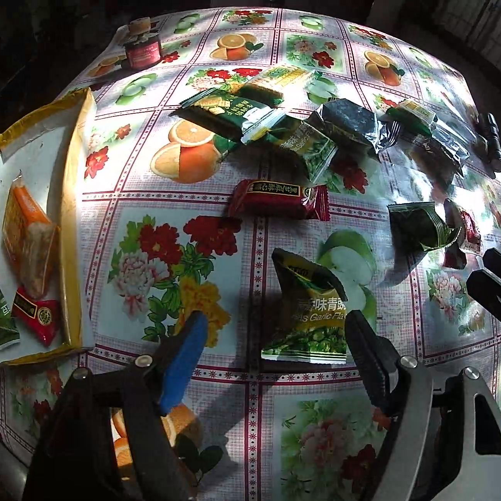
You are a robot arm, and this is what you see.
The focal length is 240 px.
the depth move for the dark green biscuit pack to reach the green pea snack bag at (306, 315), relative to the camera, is closer
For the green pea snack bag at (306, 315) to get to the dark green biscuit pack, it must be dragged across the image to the left.
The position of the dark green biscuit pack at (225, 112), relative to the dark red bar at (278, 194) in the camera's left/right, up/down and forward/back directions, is 5.0 centimetres to the left, 9.6 centimetres up and 3.8 centimetres forward.
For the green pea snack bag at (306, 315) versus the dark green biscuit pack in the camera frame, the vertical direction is down.
